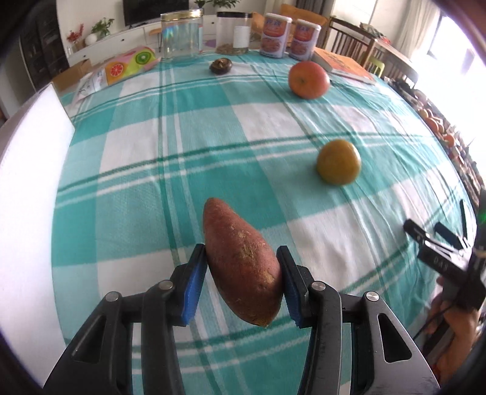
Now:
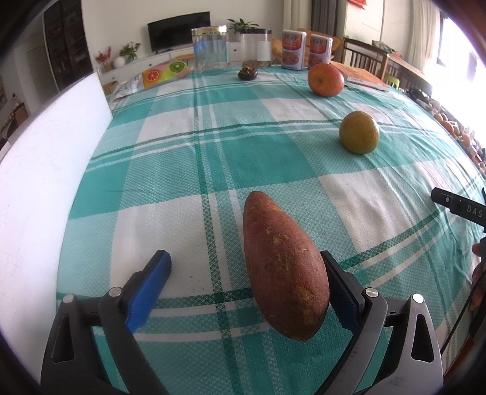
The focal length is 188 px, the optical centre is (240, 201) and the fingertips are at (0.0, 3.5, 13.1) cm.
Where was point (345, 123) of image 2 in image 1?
[324, 154]
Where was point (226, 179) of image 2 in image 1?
[193, 231]
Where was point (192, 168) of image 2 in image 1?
[158, 214]
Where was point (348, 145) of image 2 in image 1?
[325, 176]
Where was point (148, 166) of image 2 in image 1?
[115, 208]
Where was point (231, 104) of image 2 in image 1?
[199, 114]
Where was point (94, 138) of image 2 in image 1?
[57, 163]
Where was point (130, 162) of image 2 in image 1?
[97, 201]
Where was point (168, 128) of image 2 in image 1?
[131, 153]
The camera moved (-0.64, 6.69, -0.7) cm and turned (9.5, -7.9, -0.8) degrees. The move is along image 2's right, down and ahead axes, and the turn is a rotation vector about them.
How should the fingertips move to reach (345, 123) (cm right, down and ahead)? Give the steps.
In image 1: (324, 154)
Lens distortion: too large to triangulate
Depth ≈ 16.8 cm
Right of the camera ≈ 11.4 cm
Down from the camera ≈ -8.4 cm
From the fingertips = (right, down, depth) − fingertips = (11.4, -8.4, 16.8) − (0.0, 3.5, 13.1) = (11.4, -11.9, 3.7) cm
Would the fingertips close on that exact spot? no
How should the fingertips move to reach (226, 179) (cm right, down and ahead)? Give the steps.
In image 1: (193, 231)
Lens distortion: small
Without the rotation = (193, 231) rotated by (-9.5, 7.9, 0.8) degrees = (218, 262)
Shift in y = 262 − 179 = 83 px
Pixels from centre = 262 − 201 = 61 px
Depth = (focal length × move down − pixels from centre × move ahead) ÷ shift = (188 × 6.69 − 61 × (-0.7)) ÷ 83 = (1257.72 − (-42.7)) ÷ 83 = 1300.42 ÷ 83 = 15.7 cm
Right of the camera = (x − centre x) × depth ÷ focal length = (226 − 240) × 15.7 ÷ 188 = -1.2 cm
Down from the camera = (y − centre y) × depth ÷ focal length = (179 − 201) × 15.7 ÷ 188 = -1.8 cm
From the fingertips = (right, down, depth) − fingertips = (-1.2, -1.8, 15.7) − (0.0, 3.5, 13.1) = (-1.2, -5.3, 2.6) cm
Would the fingertips close on that exact spot? no
